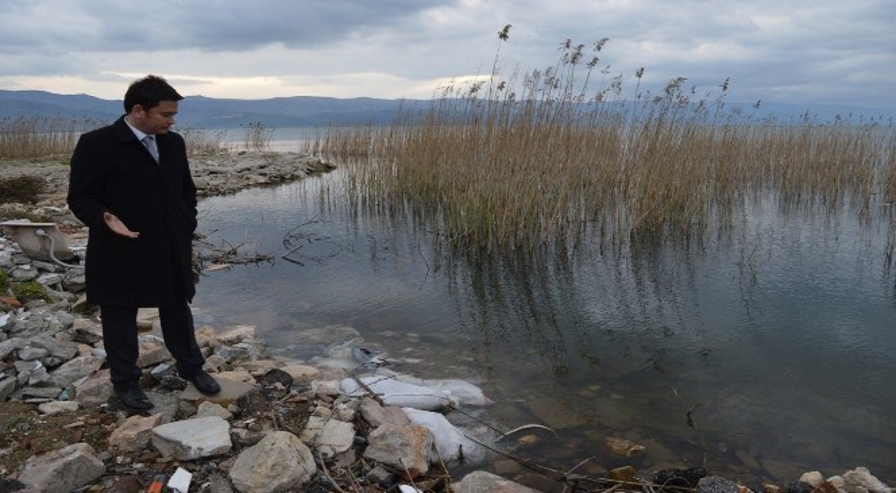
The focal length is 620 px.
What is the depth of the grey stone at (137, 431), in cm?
248.0
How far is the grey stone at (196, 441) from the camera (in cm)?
243.0
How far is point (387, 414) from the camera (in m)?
2.955
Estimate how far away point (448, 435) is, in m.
2.895
